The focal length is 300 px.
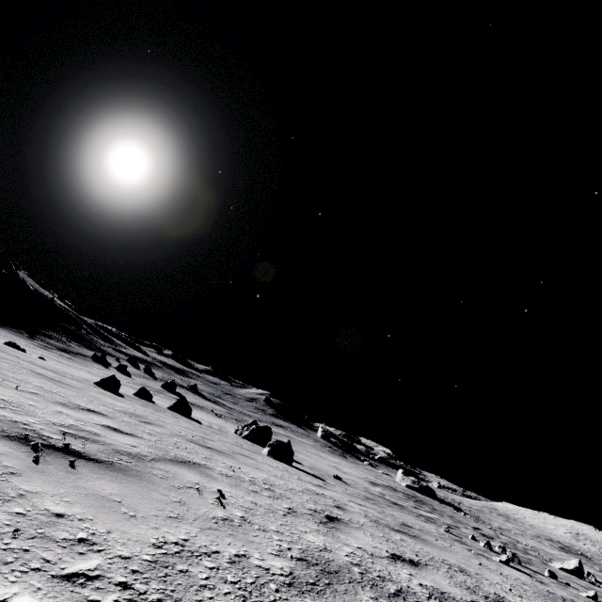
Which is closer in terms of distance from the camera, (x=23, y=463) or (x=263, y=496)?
(x=23, y=463)

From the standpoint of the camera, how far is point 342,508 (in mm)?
5539

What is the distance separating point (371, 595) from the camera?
2.16 meters

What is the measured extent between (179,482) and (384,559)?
236 centimetres

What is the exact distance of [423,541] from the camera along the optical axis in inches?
219

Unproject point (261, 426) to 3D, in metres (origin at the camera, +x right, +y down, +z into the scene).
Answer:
(-2.25, 7.23, 17.33)

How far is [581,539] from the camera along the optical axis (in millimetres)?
74625

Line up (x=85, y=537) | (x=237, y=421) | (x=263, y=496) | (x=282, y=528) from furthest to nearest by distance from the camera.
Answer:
(x=237, y=421) → (x=263, y=496) → (x=282, y=528) → (x=85, y=537)

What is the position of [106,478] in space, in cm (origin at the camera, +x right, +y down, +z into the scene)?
(-152, 139, 236)

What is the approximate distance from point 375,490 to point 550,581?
13656 millimetres

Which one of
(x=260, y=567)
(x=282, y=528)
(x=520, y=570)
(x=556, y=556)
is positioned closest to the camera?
(x=260, y=567)

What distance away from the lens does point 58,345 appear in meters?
34.2

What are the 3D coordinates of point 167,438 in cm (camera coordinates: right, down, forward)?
(-236, 244, 534)

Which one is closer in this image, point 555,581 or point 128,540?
point 128,540

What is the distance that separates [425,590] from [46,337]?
1793 inches

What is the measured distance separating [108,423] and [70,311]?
6667cm

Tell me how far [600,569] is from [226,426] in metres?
57.4

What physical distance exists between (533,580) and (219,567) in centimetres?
841

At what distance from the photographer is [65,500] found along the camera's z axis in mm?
1753

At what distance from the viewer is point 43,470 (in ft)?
6.68

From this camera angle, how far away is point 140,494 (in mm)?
2312

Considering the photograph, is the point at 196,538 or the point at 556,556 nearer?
the point at 196,538

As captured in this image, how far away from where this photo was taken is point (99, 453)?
2891 mm
